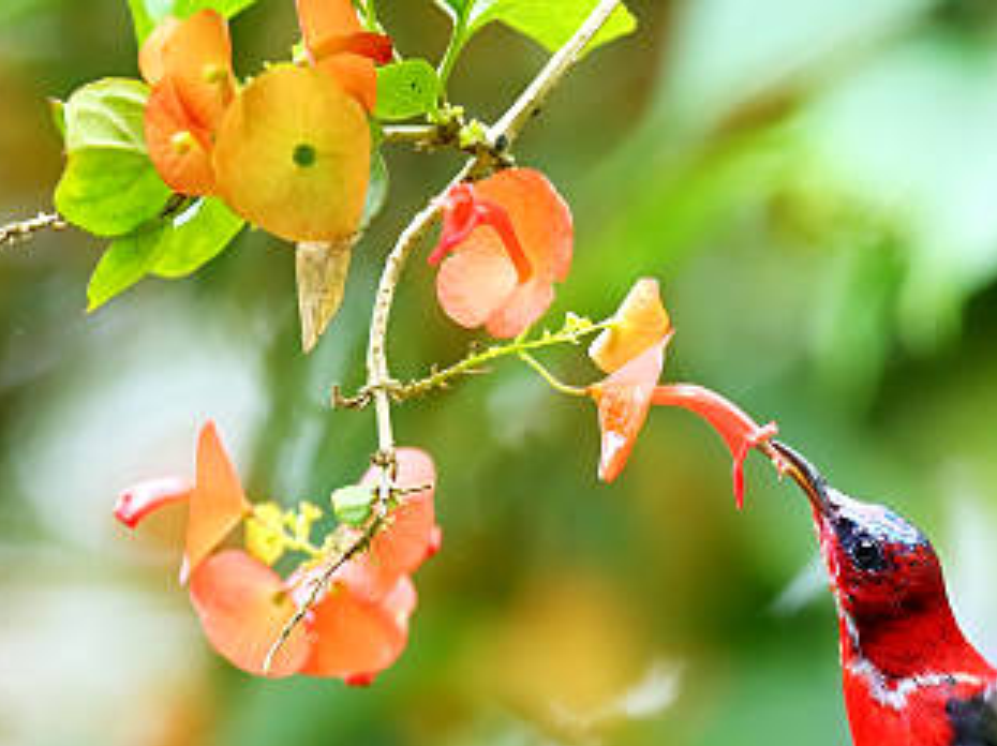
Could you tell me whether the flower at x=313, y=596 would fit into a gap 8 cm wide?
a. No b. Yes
b
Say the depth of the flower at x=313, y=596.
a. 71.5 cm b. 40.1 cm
b
